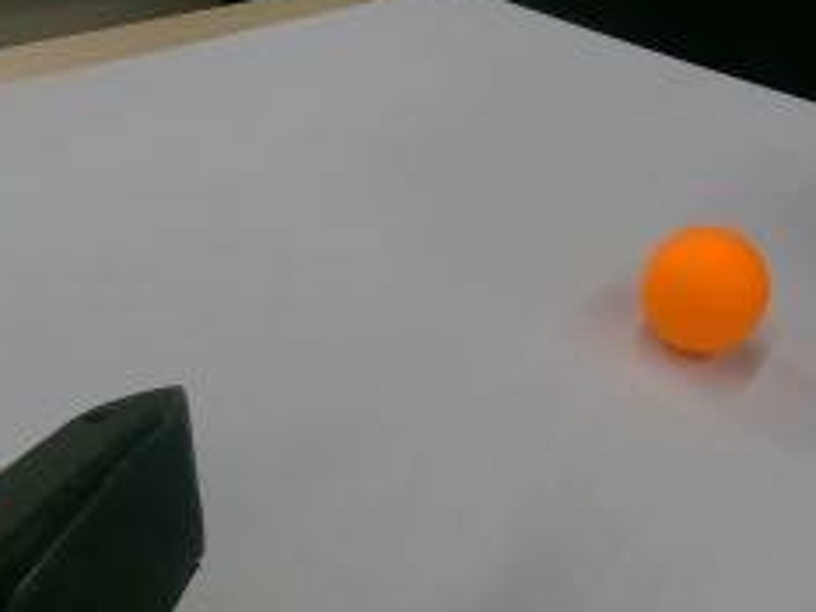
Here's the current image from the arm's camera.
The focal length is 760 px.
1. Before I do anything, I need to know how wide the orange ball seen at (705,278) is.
The orange ball seen at (705,278) is approximately 0.038 m in width.
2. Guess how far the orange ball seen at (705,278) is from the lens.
Looking through the camera, the orange ball seen at (705,278) is about 0.230 m away.
